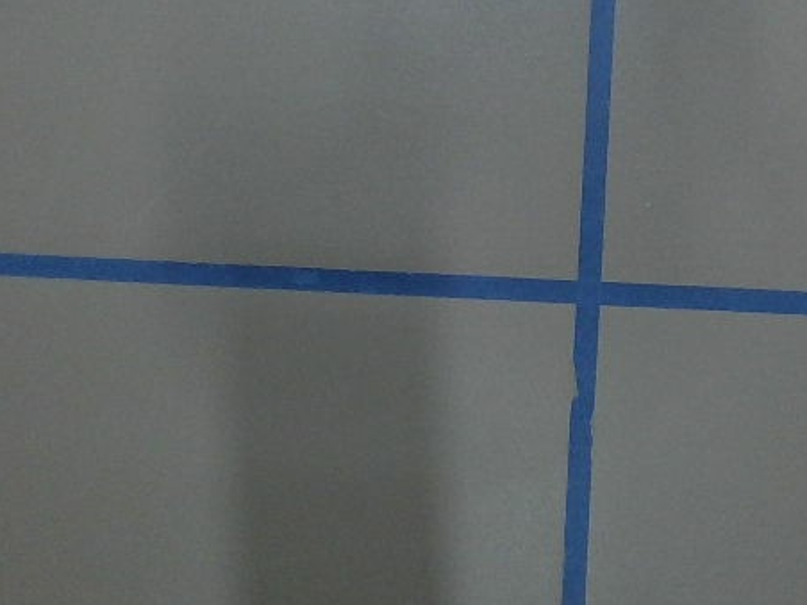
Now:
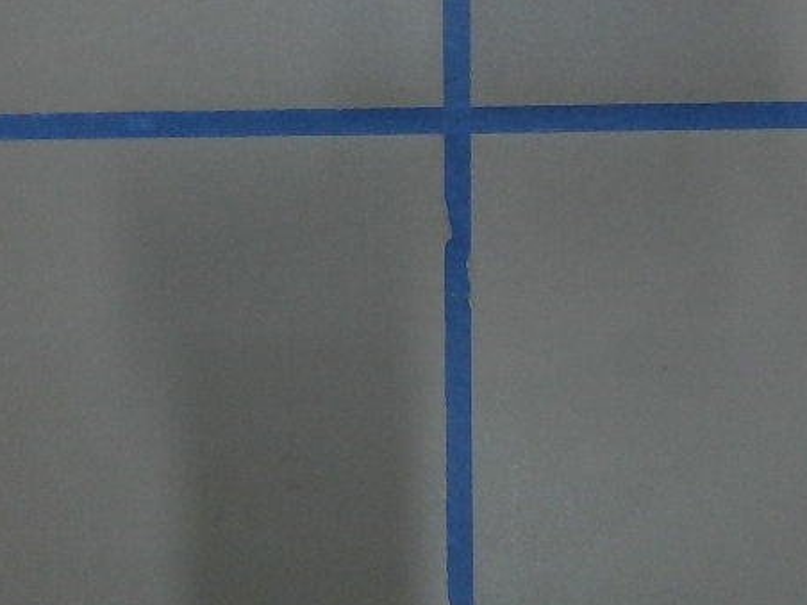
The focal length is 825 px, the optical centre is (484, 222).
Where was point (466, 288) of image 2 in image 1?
[588, 440]
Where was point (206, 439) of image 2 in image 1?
[346, 562]
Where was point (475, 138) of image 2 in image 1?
[603, 309]
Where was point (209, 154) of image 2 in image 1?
[366, 308]
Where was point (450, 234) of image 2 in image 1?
[577, 392]
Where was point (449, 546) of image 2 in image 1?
out of view
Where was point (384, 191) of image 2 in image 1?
[520, 351]
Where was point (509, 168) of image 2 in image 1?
[632, 337]
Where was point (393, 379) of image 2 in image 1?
[518, 517]
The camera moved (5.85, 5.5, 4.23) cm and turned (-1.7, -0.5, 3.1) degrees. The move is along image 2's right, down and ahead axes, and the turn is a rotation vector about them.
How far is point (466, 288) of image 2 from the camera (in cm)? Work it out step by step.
Match in image 1: (588, 440)
Lens distortion: small
Without the rotation = (588, 440) rotated by (1.7, 0.5, -3.1) degrees = (605, 408)
Disparity in x = 605 - 466 = 139 px
Pixels from centre = 605 - 484 = 121 px
Depth = (focal length × move right - pixels from centre × move ahead) / disparity = (825 × 5.85 - 121 × 4.23) / 139 = (4826.25 - 511.83) / 139 = 4314.42 / 139 = 31.0 cm
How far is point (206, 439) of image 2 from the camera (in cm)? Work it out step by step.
Match in image 1: (346, 562)
Lens distortion: small
Without the rotation = (346, 562) rotated by (1.7, 0.5, -3.1) degrees = (373, 540)
Disparity in x = 373 - 206 = 167 px
Pixels from centre = 373 - 484 = -111 px
Depth = (focal length × move right - pixels from centre × move ahead) / disparity = (825 × 5.85 - (-111) × 4.23) / 167 = (4826.25 - (-469.53)) / 167 = 5295.78 / 167 = 31.7 cm
